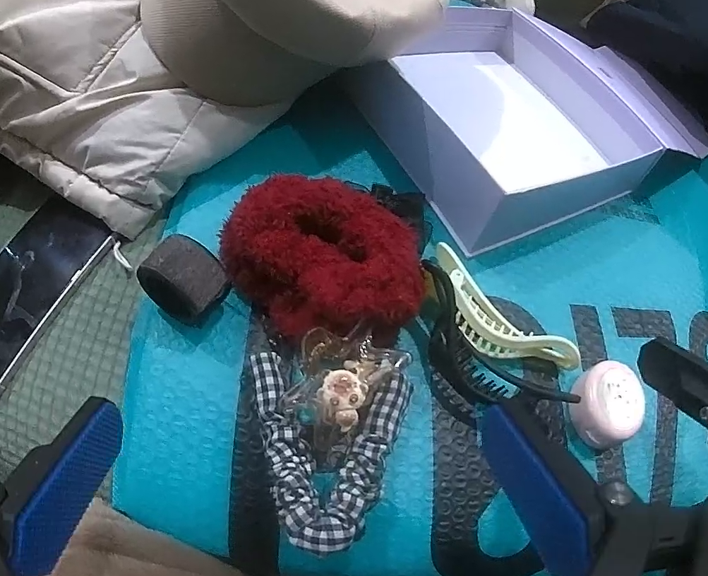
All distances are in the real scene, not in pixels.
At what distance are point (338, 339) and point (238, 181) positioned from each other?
0.139 m

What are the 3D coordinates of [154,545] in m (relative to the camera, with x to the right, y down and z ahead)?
(-0.090, 0.125, 0.164)

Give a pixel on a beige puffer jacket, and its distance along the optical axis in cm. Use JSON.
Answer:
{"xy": [27, 25], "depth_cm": 17.5}

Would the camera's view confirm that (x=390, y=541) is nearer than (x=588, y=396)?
Yes

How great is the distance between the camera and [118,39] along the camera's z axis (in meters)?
0.218

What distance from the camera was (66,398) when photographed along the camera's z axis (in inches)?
7.48

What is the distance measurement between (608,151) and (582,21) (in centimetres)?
36.0

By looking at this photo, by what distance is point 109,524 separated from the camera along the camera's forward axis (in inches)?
6.30

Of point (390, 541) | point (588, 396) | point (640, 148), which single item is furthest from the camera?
point (640, 148)

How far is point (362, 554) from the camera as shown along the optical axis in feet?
0.586

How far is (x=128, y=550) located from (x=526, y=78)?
520 millimetres

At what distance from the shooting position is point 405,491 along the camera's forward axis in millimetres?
193

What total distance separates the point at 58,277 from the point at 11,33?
163 mm

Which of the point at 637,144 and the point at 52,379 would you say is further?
the point at 637,144

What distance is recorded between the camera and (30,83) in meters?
0.195

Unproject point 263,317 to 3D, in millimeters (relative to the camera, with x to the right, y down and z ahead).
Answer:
(-48, 16, 228)

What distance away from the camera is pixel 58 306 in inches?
8.33

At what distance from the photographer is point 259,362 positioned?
0.191 m

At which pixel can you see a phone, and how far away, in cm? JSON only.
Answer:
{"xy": [20, 301], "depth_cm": 20.5}
